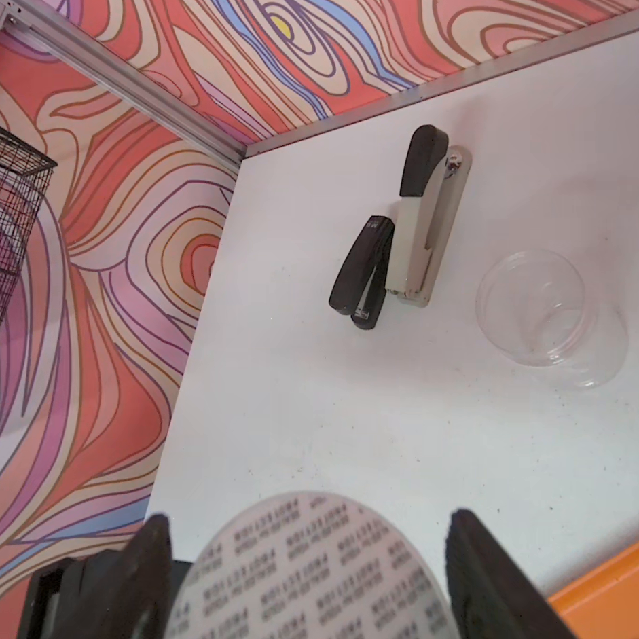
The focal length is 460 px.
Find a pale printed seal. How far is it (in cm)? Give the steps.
Position in the image: (304, 589)
Endpoints: (180, 588), (439, 588)
Size in pixels = 439 - 180 = 259 px
True size ~ 4.5 cm
Distance = focal length * true size / size in pixels = 460 * 4.5 / 259 = 8.0 cm
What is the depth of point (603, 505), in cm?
29.2
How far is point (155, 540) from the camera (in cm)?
8.4
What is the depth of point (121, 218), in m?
0.684
